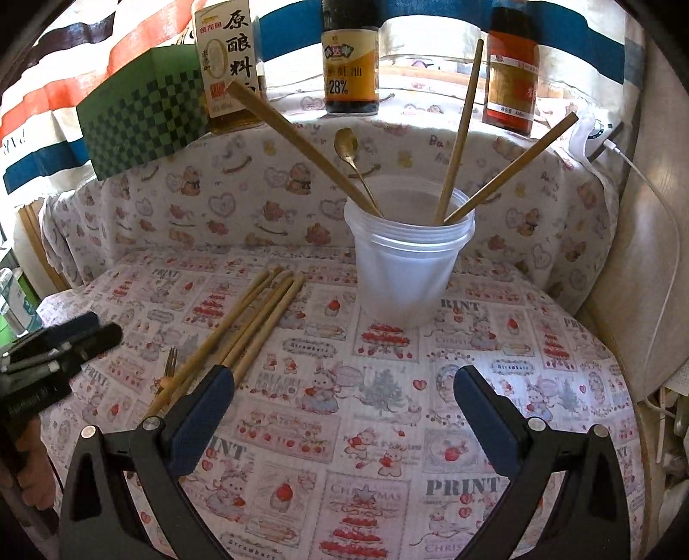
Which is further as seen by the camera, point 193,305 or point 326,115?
point 193,305

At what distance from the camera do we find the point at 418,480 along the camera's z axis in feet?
0.436

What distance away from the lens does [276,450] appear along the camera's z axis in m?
0.151

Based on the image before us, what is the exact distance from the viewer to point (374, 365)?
0.199m

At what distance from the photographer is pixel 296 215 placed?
0.931 ft

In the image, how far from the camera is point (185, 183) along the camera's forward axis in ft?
0.831

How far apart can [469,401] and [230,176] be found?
291 millimetres

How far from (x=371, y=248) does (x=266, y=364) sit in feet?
0.402

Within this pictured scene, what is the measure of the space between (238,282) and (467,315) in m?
0.239

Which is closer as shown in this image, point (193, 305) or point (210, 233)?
point (193, 305)

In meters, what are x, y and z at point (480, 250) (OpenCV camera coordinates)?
(0.165, -0.049, 0.287)

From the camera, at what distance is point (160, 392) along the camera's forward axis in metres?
0.170

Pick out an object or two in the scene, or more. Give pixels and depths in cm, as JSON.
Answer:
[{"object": "printed tablecloth", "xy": [388, 431], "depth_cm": 16.0}, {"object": "plastic cup", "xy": [409, 267], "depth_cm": 17.3}]

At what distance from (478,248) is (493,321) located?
0.103 metres

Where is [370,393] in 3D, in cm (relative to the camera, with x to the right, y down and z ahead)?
(1.8, 7.5, 18.2)

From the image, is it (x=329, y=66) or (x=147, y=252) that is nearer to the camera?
(x=329, y=66)

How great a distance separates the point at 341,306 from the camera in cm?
24.6

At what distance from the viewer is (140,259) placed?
323 millimetres
